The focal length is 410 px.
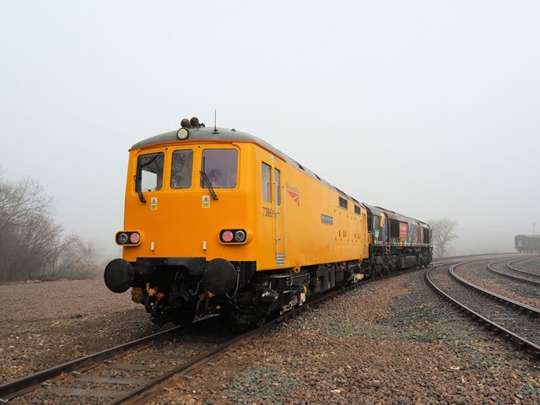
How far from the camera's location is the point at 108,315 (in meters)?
9.76

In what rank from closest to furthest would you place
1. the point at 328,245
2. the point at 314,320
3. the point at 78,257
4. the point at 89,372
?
the point at 89,372 < the point at 314,320 < the point at 328,245 < the point at 78,257

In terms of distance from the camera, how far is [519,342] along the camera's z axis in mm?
6453

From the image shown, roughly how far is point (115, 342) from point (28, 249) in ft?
70.3

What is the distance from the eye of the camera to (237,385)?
15.4 ft

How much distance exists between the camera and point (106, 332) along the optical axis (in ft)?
25.5

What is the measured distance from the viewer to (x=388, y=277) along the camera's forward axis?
68.7 ft

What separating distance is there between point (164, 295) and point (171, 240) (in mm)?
931

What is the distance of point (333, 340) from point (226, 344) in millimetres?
1924

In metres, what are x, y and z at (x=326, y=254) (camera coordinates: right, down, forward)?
(1.46, 1.33, 10.63)

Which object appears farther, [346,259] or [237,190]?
[346,259]

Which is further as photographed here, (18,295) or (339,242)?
(18,295)

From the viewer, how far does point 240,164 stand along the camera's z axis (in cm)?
656

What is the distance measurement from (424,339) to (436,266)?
90.2ft

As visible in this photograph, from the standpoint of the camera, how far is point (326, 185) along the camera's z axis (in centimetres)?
1134

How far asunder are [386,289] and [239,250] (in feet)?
33.0

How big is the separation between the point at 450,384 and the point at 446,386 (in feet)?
0.40

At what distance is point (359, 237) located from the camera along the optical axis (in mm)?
15383

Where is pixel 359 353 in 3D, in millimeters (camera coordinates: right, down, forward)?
(1328, 2226, 6117)

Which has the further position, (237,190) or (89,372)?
(237,190)

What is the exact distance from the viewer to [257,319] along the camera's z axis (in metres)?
7.16

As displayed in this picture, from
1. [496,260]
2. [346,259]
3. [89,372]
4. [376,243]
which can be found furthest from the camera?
[496,260]

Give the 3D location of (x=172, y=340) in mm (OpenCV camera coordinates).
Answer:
(-1607, 2275, 6828)
